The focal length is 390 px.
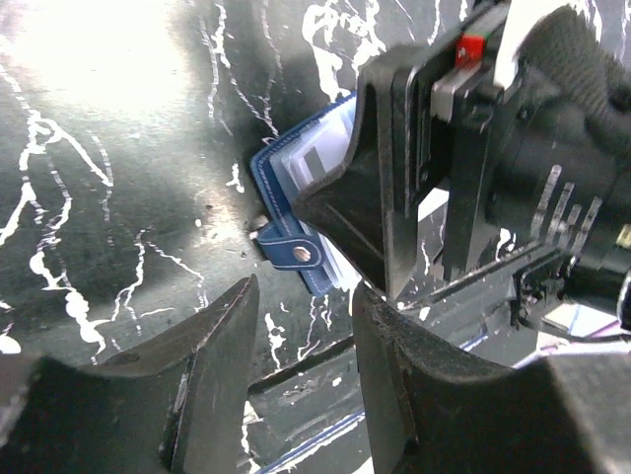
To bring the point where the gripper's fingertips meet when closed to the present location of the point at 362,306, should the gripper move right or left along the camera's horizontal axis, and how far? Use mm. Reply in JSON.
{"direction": "right", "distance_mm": 18}

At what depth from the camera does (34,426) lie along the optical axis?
3.5 centimetres

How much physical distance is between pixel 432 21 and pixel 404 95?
19.6 centimetres

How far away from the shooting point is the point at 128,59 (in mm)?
173

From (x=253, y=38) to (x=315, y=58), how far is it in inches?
1.53

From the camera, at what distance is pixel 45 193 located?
0.169 metres

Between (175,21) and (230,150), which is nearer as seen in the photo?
(175,21)

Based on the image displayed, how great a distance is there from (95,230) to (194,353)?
13.3 cm

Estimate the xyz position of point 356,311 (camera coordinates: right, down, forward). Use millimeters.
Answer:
(17, 25, 137)

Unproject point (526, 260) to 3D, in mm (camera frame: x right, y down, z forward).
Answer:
(222, 21, 390)

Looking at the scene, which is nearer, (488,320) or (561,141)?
(561,141)

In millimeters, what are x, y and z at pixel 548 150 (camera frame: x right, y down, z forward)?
(74, -27, 117)

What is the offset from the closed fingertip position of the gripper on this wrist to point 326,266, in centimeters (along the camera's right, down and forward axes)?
(1.3, -0.3, 8.7)

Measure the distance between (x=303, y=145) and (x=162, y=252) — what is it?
3.70 inches

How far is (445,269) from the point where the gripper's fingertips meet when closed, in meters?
0.058

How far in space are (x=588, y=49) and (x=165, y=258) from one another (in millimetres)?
192

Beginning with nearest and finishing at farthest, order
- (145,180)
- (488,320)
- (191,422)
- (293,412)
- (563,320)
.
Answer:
(191,422)
(145,180)
(293,412)
(488,320)
(563,320)

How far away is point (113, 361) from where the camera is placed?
7.1cm

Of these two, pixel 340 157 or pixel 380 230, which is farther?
pixel 340 157

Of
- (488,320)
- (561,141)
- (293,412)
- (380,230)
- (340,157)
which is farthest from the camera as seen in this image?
(488,320)

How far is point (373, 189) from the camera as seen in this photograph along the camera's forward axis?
0.157 meters

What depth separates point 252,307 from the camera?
0.138m

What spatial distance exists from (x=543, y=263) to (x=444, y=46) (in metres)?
0.367

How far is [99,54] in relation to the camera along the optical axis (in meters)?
0.167

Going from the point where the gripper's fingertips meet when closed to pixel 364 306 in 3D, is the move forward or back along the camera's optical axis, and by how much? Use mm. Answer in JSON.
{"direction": "back", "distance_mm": 33}

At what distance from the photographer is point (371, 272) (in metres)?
0.174

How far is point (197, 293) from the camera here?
8.52 inches
